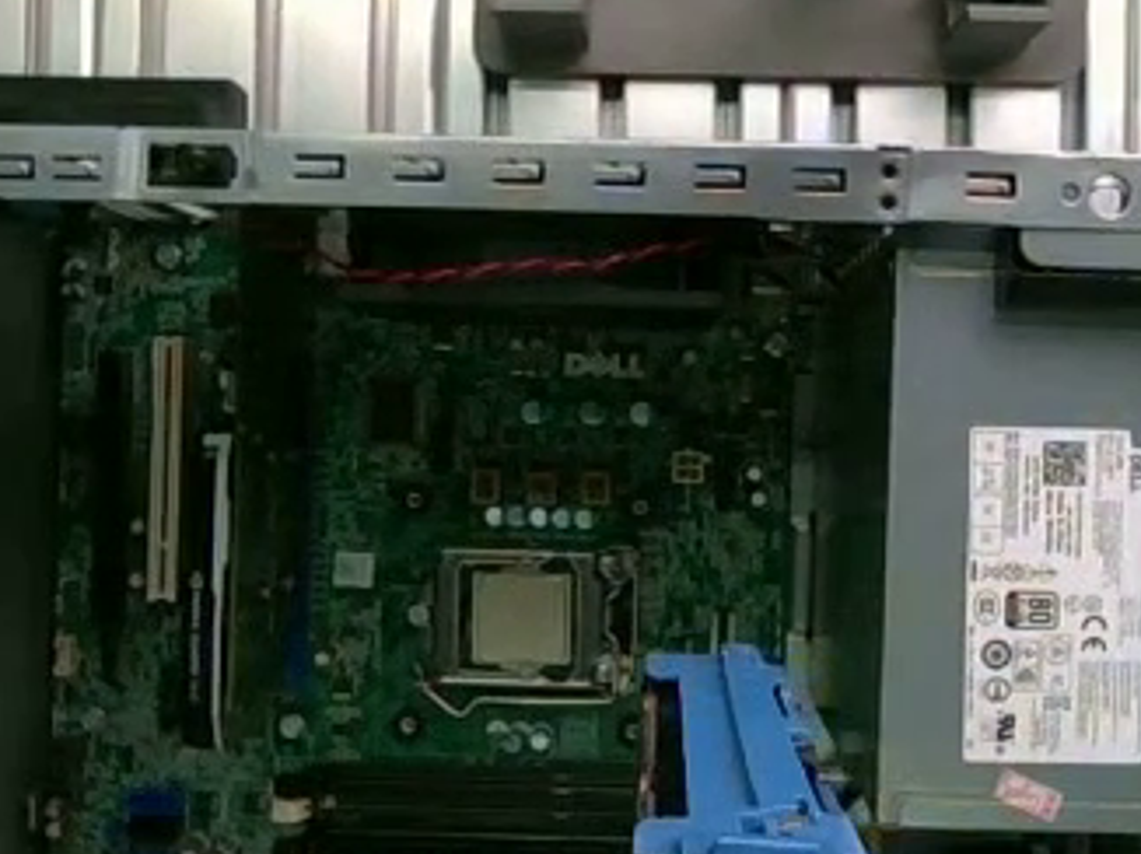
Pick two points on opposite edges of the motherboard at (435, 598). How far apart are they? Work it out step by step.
Physical span ≈ 24.2 cm
Endpoints: (57, 581), (788, 614)
Span in the image = sqrt((788 - 57)^2 + (614 - 581)^2) = 732 px
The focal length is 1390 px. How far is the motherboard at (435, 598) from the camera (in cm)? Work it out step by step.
Distance from the camera = focal length * physical span / span in the image = 1390 * 24.2 / 732 = 46.0 cm
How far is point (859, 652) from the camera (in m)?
0.361
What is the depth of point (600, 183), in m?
0.303
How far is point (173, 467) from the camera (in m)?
0.446
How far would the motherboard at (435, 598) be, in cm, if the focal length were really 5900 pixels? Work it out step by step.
Distance from the camera = focal length * physical span / span in the image = 5900 * 24.2 / 732 = 195.1 cm
